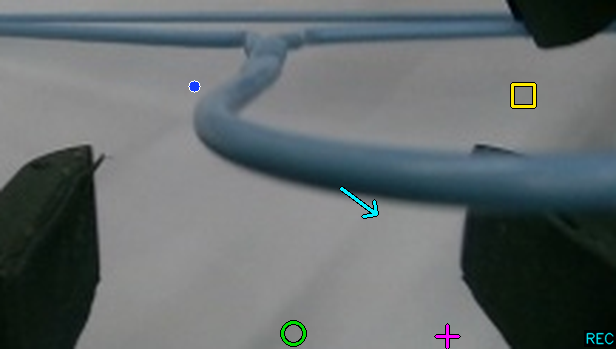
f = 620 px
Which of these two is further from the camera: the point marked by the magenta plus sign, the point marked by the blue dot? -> the point marked by the blue dot
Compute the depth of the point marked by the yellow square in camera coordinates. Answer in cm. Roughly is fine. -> roughly 27 cm
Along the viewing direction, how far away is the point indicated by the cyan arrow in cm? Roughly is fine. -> roughly 21 cm
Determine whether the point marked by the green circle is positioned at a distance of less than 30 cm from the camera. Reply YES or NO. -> YES
